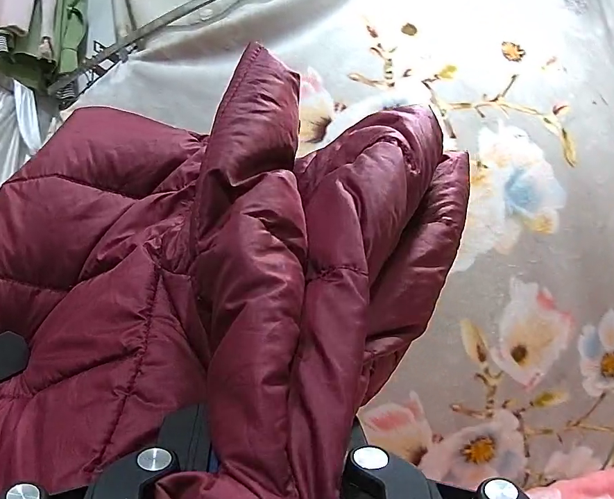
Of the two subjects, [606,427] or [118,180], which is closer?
[118,180]

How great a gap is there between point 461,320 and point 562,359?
8.46 inches

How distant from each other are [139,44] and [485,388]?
1.040 m

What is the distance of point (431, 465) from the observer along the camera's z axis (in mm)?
668

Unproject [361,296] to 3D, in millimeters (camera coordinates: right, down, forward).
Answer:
(12, 10, 93)

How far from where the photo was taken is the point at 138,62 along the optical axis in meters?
0.819

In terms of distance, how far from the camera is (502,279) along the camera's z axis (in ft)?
2.173

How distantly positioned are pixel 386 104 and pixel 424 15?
0.212 meters

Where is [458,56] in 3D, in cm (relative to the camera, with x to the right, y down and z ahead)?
(28.3, -34.9, 69.0)

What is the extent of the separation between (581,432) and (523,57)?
69.7 centimetres

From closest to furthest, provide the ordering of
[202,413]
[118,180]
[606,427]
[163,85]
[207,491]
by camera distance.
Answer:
[207,491] < [202,413] < [118,180] < [606,427] < [163,85]

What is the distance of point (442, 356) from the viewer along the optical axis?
0.665 metres

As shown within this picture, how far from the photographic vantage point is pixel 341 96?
712 mm

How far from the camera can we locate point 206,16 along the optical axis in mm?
831

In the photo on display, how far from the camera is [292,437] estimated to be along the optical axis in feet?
0.251

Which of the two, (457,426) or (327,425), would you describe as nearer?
(327,425)

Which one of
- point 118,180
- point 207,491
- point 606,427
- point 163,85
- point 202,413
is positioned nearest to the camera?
point 207,491

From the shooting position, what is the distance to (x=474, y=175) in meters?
0.676

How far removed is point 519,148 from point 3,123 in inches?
44.20

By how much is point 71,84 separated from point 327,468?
119.0 centimetres

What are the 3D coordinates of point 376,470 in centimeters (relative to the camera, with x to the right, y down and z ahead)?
(1.4, 4.1, 7.2)

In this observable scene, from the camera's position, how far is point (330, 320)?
89 mm

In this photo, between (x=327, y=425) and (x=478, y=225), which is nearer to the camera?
(x=327, y=425)
